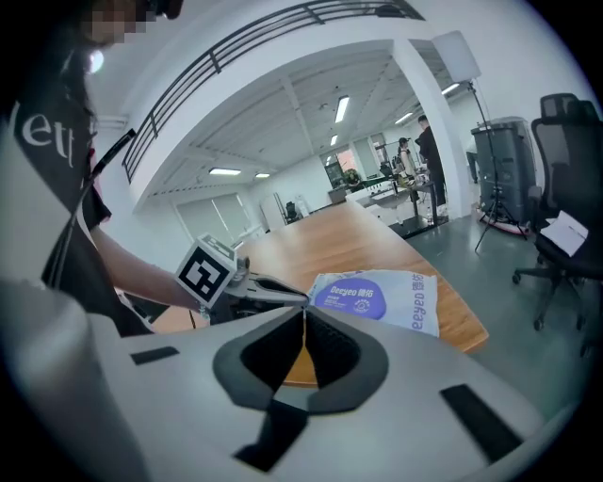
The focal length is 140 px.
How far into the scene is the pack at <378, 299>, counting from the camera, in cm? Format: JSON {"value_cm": 17.4}
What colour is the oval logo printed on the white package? Purple
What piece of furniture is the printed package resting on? Table
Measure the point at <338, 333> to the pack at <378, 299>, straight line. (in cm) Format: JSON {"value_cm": 13.4}
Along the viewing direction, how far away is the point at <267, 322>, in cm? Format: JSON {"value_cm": 7.9}
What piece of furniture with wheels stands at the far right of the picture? Chair
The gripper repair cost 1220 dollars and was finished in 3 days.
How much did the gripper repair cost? The gripper repair cost 1220 dollars.
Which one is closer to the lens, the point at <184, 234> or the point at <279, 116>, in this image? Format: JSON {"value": "point at <279, 116>"}
